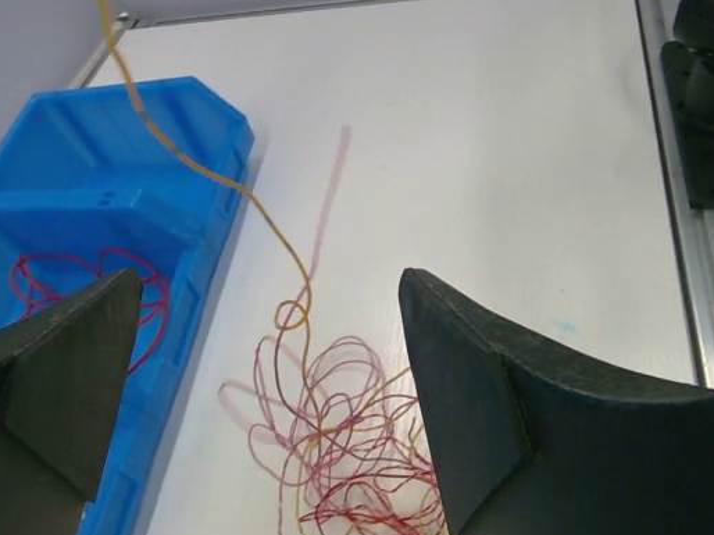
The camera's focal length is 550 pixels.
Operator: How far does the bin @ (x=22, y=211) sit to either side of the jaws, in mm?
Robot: It's 232 millimetres to the left.
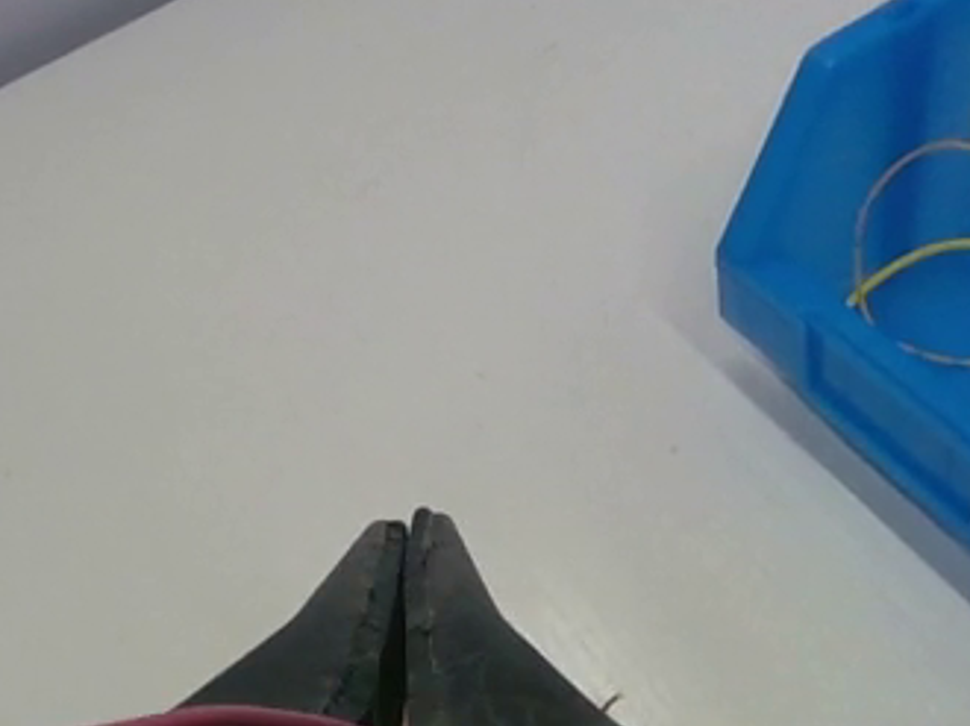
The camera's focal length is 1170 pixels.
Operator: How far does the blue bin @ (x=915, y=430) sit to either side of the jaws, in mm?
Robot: It's 135 millimetres to the right.
